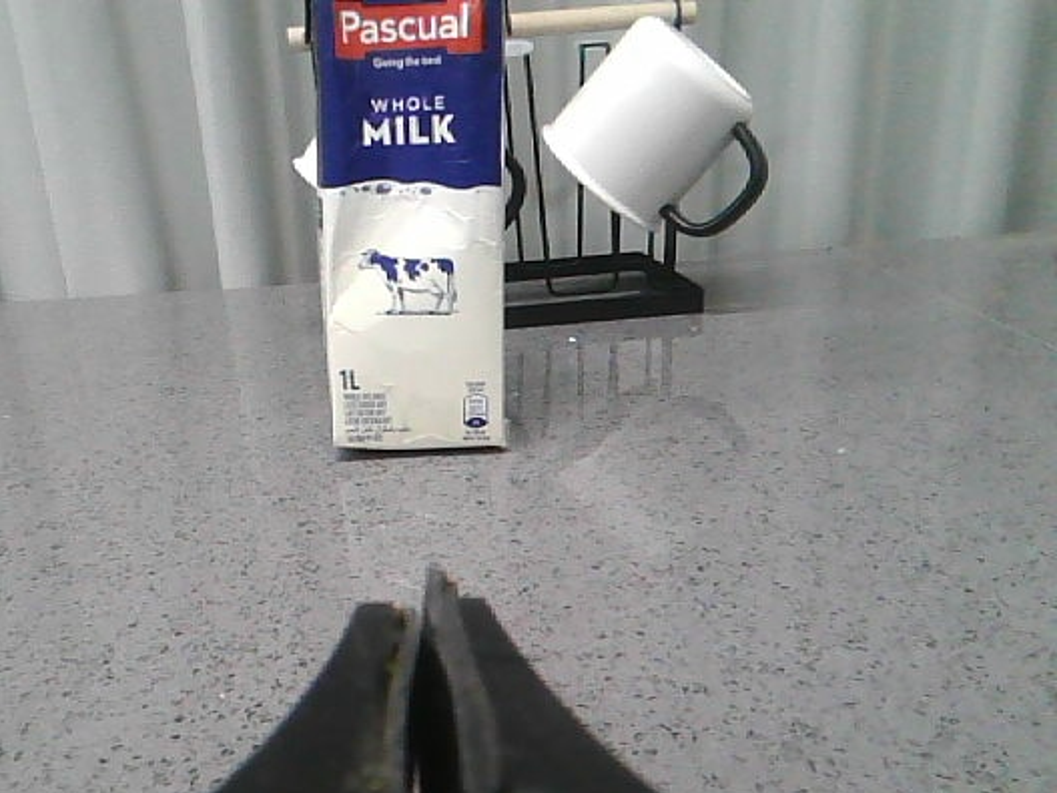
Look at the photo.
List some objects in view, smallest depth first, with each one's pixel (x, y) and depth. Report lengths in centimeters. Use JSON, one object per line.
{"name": "blue white milk carton", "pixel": [410, 165], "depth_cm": 37.8}
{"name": "white mug", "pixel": [656, 111], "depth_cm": 53.4}
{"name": "black metal mug rack", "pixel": [616, 282], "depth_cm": 68.4}

